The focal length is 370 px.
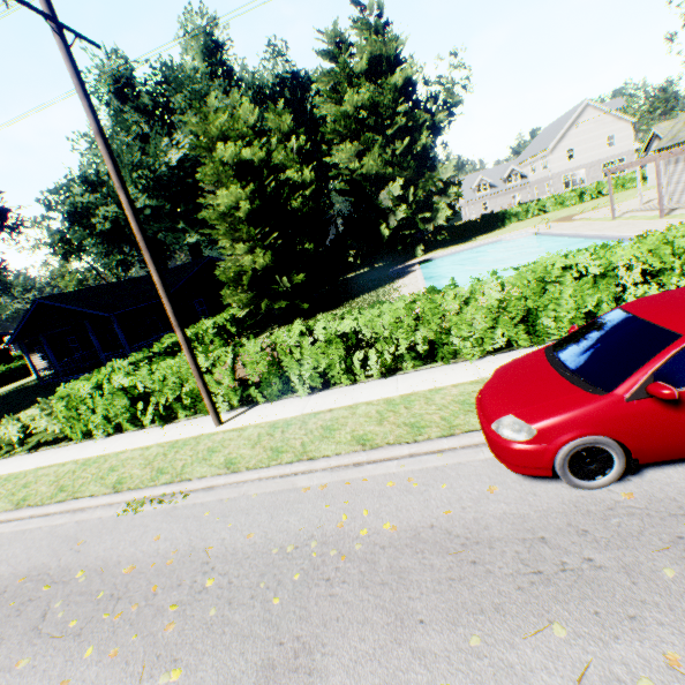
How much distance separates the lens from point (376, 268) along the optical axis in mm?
41199

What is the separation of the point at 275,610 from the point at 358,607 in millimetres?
934

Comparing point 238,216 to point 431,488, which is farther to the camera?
point 238,216

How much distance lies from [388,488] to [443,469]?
0.85 m

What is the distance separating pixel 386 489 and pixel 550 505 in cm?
207

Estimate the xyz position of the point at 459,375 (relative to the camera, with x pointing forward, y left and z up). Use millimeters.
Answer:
(7983, -2535, -708)

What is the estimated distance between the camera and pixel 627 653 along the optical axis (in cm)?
277

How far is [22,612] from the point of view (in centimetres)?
512

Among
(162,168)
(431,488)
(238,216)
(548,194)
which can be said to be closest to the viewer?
(431,488)

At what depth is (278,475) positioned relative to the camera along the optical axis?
21.3 feet

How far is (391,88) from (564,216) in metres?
20.7

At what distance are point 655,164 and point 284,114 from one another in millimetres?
27530

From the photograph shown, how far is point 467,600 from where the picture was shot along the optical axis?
349 centimetres

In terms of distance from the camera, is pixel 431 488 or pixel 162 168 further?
pixel 162 168

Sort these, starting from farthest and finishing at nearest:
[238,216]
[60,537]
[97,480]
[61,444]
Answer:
[238,216]
[61,444]
[97,480]
[60,537]

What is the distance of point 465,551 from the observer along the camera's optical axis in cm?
399

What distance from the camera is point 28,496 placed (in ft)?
28.1

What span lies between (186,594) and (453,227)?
4822 cm

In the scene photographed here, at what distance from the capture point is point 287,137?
32441 millimetres

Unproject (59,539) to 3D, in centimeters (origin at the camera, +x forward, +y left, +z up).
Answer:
(666, 503, -349)

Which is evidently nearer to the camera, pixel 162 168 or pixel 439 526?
pixel 439 526

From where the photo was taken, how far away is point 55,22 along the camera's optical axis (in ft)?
23.0

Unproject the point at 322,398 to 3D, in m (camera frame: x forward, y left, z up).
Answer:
(9.02, 0.49, -1.36)
